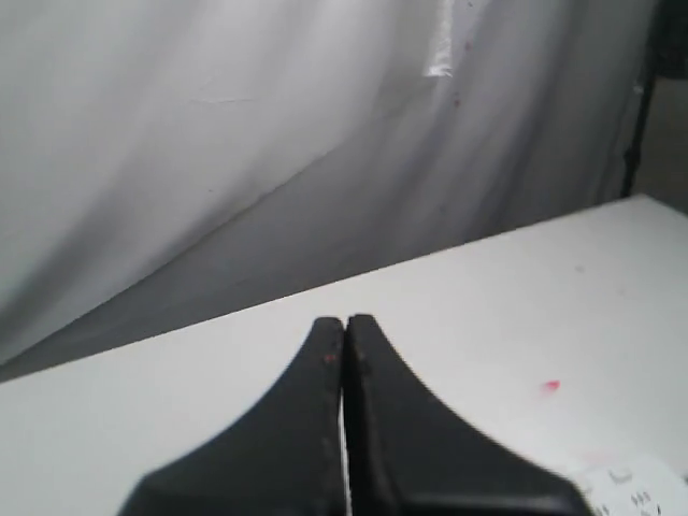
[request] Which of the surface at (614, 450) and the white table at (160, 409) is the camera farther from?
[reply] white table at (160, 409)
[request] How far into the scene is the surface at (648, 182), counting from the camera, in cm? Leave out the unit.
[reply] 130.0
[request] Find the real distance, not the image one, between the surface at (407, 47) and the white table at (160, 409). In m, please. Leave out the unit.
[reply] 0.731
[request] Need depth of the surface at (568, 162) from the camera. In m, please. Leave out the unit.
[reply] 1.266
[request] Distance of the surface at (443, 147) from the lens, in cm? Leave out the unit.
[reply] 115.2
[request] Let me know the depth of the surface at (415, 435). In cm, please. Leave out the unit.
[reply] 7.0
